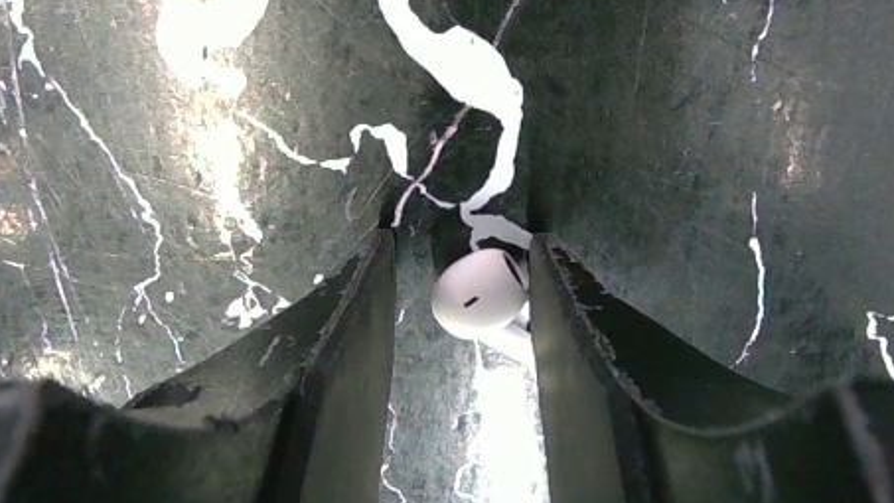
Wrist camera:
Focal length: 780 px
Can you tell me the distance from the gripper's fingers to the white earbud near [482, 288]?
1.0 cm.
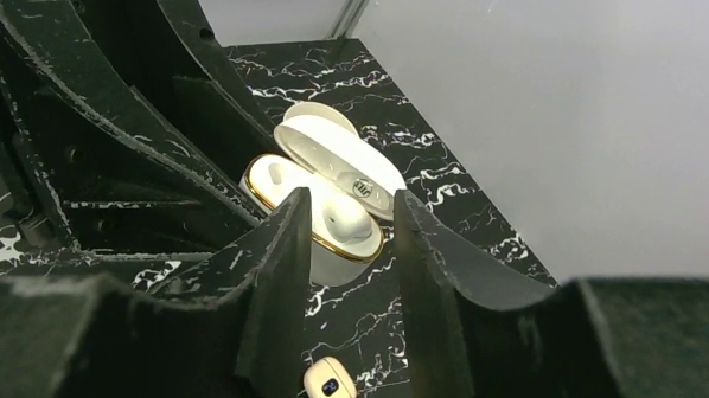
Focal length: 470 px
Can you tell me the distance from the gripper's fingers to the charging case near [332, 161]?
1.5 cm.
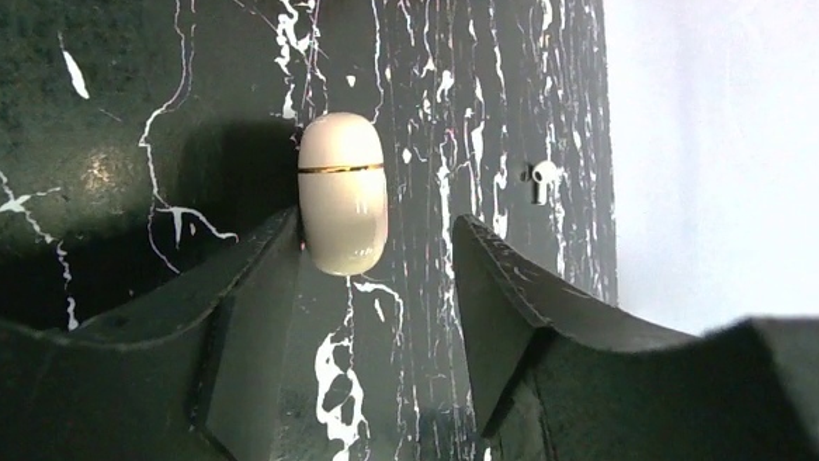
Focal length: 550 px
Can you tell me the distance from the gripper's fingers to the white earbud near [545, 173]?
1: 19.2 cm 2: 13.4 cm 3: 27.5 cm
3
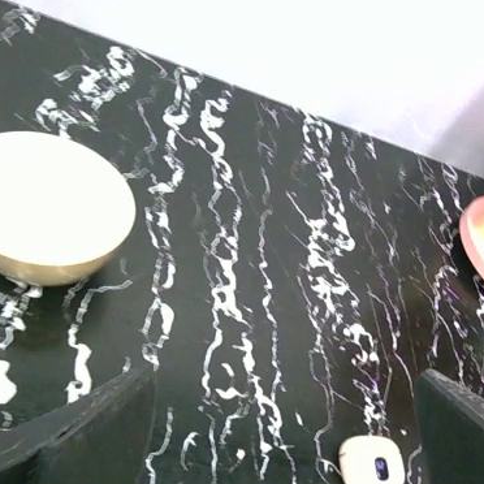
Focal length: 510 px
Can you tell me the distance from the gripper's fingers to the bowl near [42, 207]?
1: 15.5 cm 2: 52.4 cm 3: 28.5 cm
3
